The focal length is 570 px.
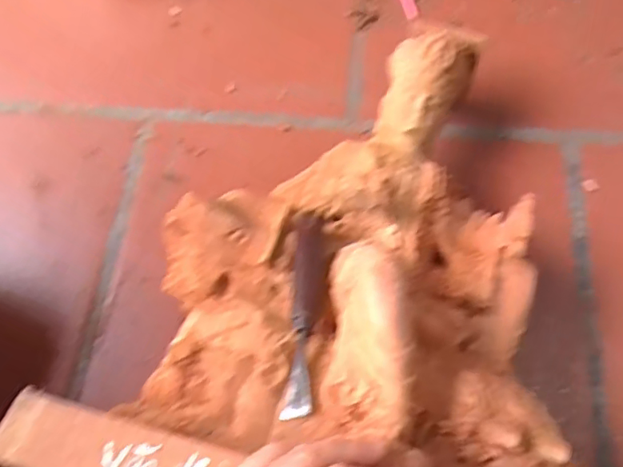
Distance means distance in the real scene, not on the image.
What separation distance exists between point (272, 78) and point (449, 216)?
314mm

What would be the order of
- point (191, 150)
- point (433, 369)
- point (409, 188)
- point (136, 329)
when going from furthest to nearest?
point (191, 150) > point (136, 329) > point (409, 188) > point (433, 369)

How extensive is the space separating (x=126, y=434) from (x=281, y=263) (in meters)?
0.182

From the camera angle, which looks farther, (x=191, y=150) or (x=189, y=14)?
(x=189, y=14)

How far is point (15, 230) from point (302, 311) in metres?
0.399

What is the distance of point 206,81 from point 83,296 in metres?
0.295

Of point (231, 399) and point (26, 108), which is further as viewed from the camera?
point (26, 108)

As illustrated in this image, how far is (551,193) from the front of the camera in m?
0.633

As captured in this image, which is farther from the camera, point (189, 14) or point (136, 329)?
point (189, 14)

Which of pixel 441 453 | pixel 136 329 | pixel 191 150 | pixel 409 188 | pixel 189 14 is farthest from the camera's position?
pixel 189 14

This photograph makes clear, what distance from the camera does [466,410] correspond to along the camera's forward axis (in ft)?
1.280

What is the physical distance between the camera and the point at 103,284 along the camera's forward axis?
24.34 inches

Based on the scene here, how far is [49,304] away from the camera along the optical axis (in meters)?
0.621

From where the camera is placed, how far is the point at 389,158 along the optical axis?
533 millimetres

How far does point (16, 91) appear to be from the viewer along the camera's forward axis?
71.5 centimetres

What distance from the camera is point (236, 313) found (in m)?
0.444

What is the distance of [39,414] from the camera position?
340mm

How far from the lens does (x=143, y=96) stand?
70.8 cm

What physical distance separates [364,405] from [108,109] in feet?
1.656

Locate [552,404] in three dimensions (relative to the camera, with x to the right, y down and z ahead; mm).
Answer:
(235, 167, 539)

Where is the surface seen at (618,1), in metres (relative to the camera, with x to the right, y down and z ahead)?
(0.406, -0.307, 0.723)

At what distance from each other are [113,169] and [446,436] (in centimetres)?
48.7

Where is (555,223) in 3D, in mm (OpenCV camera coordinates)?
(273, -11, 617)
